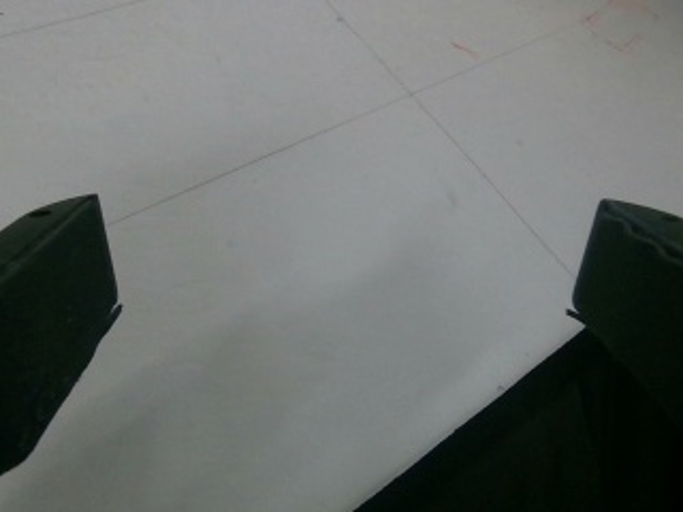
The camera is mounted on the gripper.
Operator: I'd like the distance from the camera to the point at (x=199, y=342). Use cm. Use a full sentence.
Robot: The distance between the lens and the point at (x=199, y=342) is 12.9 cm.
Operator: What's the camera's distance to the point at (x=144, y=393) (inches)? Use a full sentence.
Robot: The depth of the point at (x=144, y=393) is 4.7 in.
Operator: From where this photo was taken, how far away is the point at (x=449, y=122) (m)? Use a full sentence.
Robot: In this image, the depth of the point at (x=449, y=122) is roughly 0.187 m.
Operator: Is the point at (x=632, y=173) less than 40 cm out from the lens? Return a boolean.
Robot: true
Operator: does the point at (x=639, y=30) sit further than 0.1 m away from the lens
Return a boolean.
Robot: true
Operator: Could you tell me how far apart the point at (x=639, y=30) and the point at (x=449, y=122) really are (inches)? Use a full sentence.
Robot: The 3D distance between the point at (x=639, y=30) and the point at (x=449, y=122) comes to 5.3 in.
